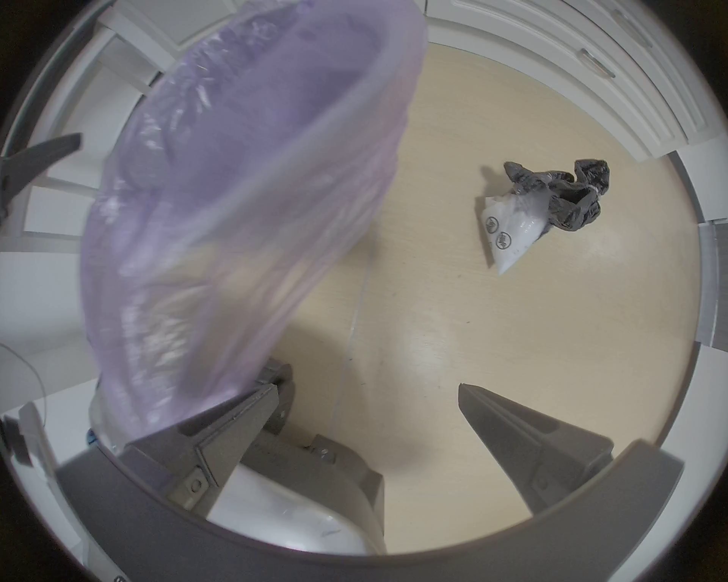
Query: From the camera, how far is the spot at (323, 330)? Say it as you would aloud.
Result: three hundred eleven millimetres
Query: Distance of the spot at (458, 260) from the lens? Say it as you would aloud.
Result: two hundred eighty-eight millimetres
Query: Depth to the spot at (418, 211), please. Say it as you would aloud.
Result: two hundred ninety-one millimetres
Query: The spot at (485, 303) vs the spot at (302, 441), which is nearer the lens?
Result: the spot at (485, 303)
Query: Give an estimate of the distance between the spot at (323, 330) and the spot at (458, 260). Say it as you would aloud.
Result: two hundred forty-two millimetres
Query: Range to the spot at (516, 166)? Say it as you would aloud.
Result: two hundred five millimetres
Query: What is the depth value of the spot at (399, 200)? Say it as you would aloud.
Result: two hundred ninety-two millimetres
